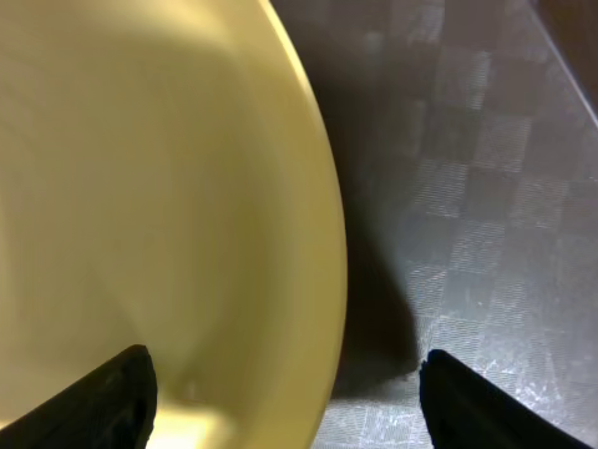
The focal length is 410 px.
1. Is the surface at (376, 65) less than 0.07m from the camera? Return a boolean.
false
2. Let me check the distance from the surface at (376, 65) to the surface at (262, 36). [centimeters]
2.8cm
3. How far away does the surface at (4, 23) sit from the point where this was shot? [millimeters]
85mm
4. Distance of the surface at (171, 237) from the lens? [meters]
0.094m
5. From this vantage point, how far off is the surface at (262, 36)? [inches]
3.0in
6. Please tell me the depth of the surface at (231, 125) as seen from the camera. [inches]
3.4in
